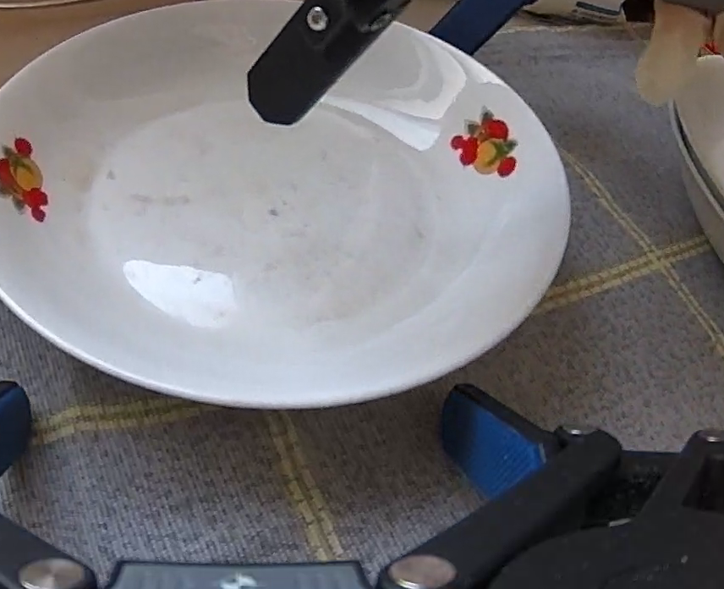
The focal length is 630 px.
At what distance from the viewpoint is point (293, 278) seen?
0.583ft

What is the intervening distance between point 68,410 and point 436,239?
0.385ft

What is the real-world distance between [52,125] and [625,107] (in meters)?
0.257

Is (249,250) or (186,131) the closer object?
(249,250)

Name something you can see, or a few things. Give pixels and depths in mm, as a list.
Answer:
- white plate [262,231]: 188 mm
- grey mat [330,485]: 145 mm

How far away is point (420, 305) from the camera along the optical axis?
0.169 metres

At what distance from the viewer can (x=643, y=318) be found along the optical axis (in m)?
0.194

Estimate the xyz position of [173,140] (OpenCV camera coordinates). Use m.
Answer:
(-0.065, -0.054, 0.208)

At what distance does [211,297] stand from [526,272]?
85 millimetres

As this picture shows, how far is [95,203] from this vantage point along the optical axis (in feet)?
0.603

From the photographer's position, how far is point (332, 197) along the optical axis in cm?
20.1

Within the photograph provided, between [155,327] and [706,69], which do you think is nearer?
[155,327]

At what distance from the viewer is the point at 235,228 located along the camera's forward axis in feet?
0.615

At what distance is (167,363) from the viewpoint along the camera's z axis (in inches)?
5.13

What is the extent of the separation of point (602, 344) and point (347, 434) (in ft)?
0.281

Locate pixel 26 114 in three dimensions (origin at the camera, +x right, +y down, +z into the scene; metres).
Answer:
(-0.109, -0.059, 0.179)

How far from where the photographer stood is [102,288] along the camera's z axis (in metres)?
0.159

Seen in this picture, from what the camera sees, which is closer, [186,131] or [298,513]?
[298,513]
